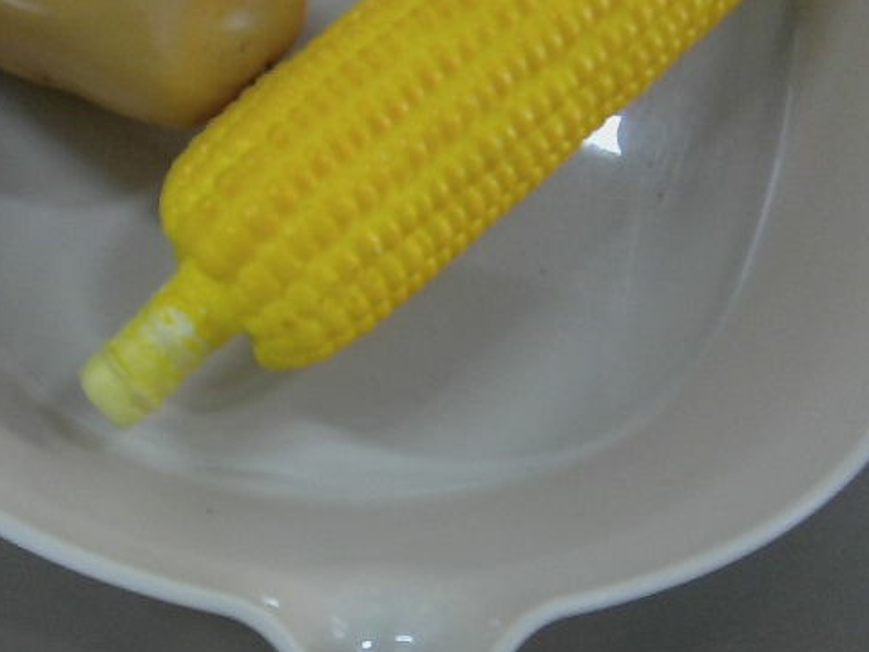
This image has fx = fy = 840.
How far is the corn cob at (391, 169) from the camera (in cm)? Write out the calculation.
Physical size ~ 4.8 cm
Edge pixels: (293, 56), (461, 250)
Apparent size = sqrt((461 - 293)**2 + (250 - 56)**2) = 257 px
Distance = focal length * physical size / apparent size = 840 * 4.8 / 257 = 15.7 cm
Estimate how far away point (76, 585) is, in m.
0.195
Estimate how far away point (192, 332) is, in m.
0.160
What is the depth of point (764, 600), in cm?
21.0
